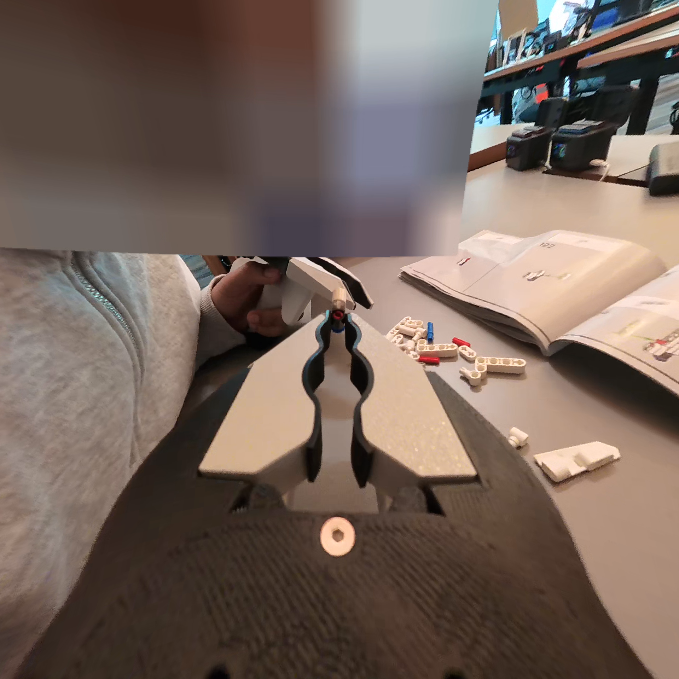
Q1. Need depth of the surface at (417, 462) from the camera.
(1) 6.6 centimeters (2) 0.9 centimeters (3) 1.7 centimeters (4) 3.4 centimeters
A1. (1) 6.6 centimeters

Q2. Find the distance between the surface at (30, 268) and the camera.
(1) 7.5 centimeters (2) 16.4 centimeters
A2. (2) 16.4 centimeters

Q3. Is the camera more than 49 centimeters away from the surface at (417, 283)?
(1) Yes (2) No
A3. (2) No

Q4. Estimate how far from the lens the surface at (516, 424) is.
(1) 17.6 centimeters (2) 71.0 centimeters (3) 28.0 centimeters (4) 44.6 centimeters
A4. (1) 17.6 centimeters

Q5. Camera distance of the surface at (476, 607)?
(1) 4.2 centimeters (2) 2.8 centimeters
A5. (1) 4.2 centimeters

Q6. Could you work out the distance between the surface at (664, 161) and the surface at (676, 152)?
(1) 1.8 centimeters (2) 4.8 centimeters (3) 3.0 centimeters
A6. (3) 3.0 centimeters

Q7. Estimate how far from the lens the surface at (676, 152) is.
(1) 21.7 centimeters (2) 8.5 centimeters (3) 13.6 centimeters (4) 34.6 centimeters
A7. (4) 34.6 centimeters

